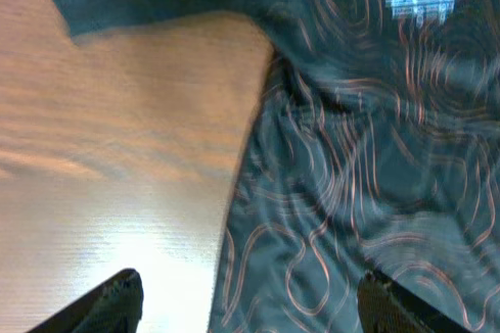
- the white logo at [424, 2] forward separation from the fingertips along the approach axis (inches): 9.7
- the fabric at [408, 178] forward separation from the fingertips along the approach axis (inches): 7.5
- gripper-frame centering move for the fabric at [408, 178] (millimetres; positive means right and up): [+138, -64]
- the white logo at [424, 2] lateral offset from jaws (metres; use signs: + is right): +0.147
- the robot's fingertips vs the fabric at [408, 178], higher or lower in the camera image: lower
